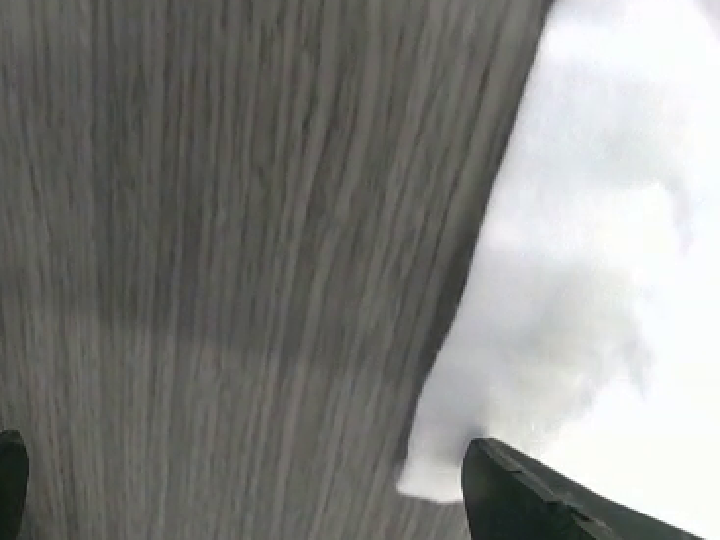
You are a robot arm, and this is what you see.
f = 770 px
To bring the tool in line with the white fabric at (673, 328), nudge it right.
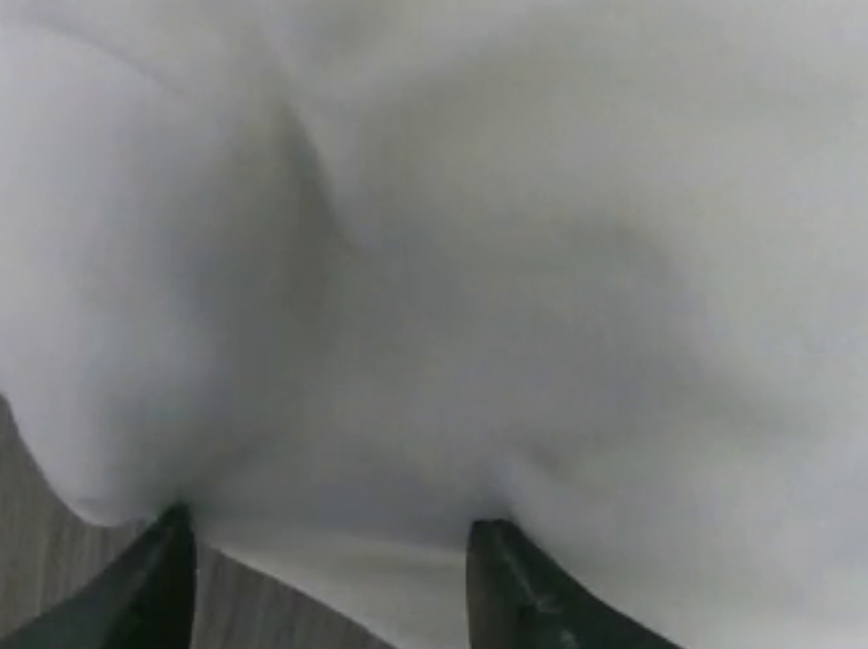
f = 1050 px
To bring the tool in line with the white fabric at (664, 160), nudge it right.
